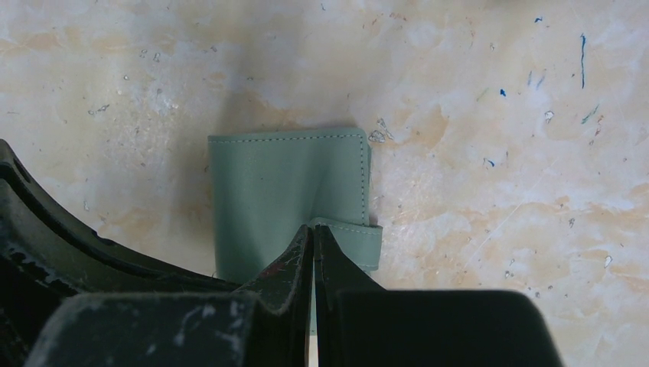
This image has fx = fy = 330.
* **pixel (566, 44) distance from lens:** 6.1 in
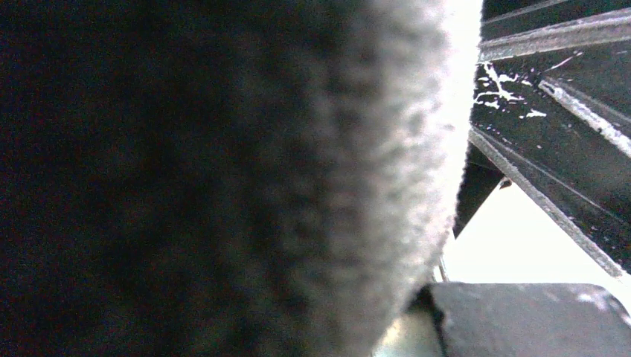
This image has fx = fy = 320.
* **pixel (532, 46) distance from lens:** 2.9 in
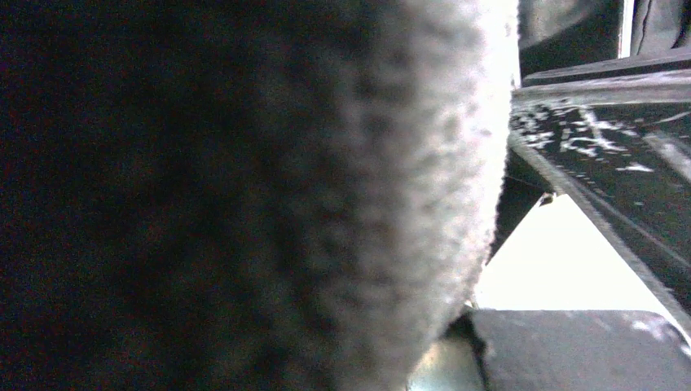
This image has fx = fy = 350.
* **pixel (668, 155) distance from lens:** 2.9 in
